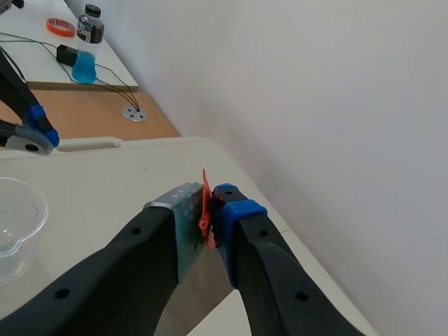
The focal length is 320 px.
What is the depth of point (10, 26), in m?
1.007
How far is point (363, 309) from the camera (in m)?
0.675
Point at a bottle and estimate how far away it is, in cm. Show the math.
Position in the image: (91, 28)
Opposite edges: (78, 42), (99, 45)
Apparent size = √((99 − 78)² + (45 − 42)²) = 21 px
Real size ≈ 5.9 cm
Depth = focal length × real size / apparent size = 320 × 5.9 / 21 = 89.9 cm
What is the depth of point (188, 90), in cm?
95.3
